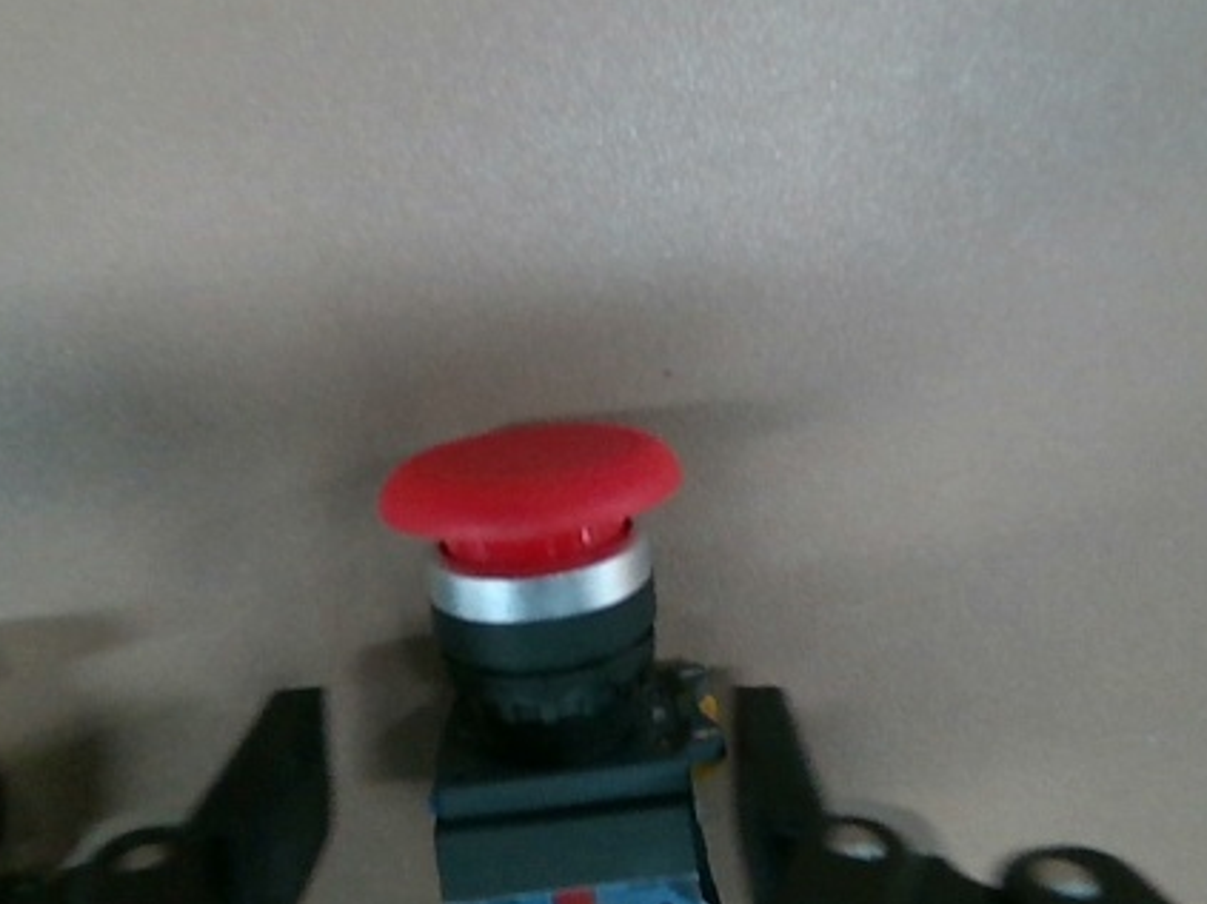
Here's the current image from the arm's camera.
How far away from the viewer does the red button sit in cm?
Around 14.2 cm.
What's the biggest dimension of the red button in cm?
It's 3.8 cm long.
